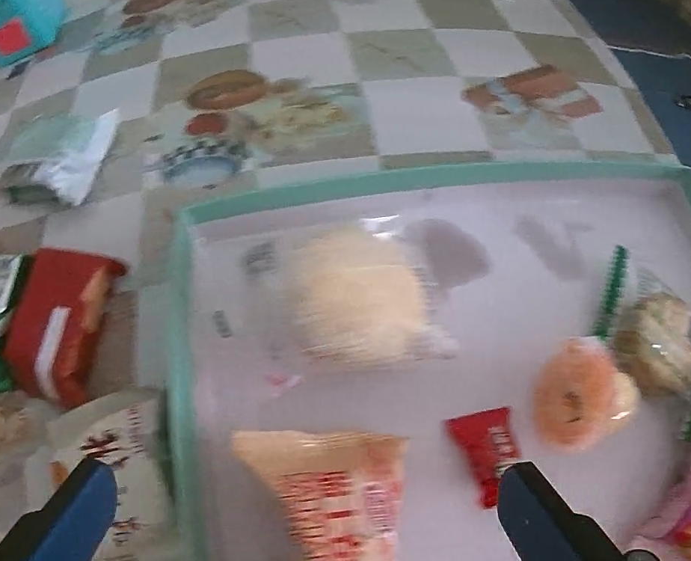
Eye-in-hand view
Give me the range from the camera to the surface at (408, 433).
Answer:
18.4 cm
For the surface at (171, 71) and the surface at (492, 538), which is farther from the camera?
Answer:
the surface at (171, 71)
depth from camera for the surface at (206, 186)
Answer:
23.9 cm
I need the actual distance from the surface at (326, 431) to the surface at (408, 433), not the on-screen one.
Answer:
3.5 cm
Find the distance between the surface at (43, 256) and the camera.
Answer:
19.2 cm
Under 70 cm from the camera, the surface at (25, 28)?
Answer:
yes
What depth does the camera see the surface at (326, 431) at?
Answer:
18.3 cm
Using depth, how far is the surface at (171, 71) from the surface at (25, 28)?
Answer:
17.5 cm
